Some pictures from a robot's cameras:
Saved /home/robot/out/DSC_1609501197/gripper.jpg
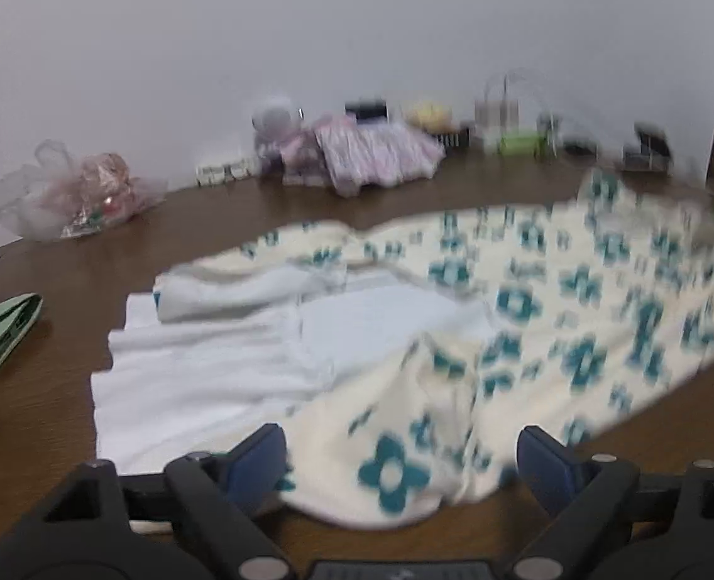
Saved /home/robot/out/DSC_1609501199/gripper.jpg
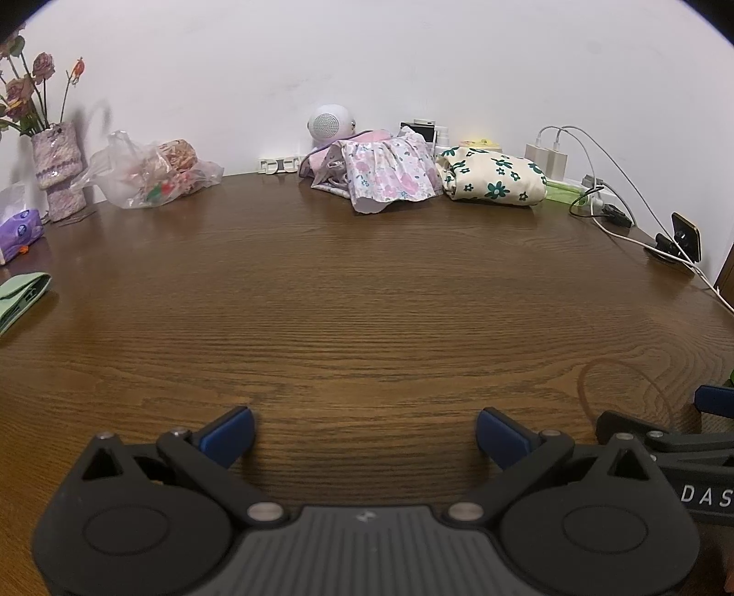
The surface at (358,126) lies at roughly 22.5 inches from the camera.
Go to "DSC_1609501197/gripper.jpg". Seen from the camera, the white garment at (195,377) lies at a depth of 9.7 inches.
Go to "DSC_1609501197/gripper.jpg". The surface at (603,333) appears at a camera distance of 9.3 inches.
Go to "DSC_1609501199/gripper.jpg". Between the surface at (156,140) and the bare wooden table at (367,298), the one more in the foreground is the bare wooden table at (367,298).
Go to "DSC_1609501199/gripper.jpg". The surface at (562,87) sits 19.0 inches from the camera.
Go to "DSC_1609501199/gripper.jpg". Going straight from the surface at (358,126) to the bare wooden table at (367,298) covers 19.6 inches.
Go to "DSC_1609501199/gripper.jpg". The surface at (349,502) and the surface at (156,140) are 31.5 inches apart.
